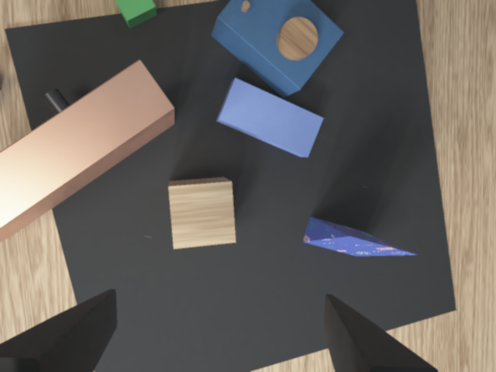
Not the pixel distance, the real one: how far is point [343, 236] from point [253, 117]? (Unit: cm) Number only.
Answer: 10
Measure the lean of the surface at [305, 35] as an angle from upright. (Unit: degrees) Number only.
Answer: 90
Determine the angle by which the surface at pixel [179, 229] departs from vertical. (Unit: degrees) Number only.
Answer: 90
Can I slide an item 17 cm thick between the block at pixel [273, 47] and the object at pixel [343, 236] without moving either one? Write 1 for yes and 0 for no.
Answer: 0
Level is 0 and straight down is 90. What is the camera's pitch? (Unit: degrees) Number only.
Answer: 78
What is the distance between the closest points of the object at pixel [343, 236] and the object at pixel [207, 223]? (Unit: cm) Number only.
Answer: 6
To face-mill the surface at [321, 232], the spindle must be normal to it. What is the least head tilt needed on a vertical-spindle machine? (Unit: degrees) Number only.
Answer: 90
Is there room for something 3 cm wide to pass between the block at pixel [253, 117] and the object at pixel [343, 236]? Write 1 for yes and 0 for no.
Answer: 1
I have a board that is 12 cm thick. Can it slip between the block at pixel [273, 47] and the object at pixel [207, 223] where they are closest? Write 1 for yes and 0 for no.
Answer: 0
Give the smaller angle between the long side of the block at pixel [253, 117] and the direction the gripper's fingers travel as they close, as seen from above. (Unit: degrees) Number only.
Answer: 21
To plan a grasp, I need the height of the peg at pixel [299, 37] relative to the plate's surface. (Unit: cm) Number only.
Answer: 1
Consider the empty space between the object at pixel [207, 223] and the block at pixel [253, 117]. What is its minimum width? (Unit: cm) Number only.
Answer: 4
